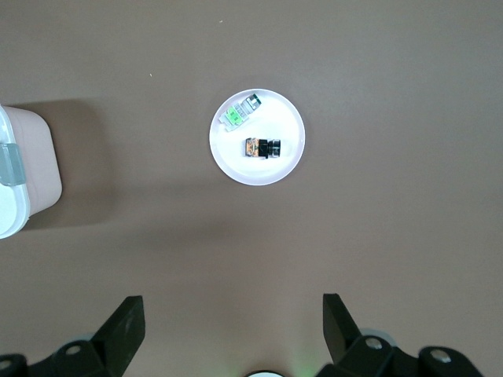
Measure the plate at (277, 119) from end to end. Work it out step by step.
Physical span ≈ 18.4 cm
Opposite edges: (257, 89), (257, 184)
Span in the image = 184 - 89 = 95 px
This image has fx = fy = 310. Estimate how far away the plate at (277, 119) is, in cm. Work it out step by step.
Distance from the camera = focal length · physical span / span in the image = 310 · 18.4 / 95 = 60.0 cm
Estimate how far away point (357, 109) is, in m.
0.589
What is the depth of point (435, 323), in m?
0.667
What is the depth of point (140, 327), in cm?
14.6
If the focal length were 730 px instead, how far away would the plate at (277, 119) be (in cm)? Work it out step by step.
Distance from the camera = focal length · physical span / span in the image = 730 · 18.4 / 95 = 141.4 cm
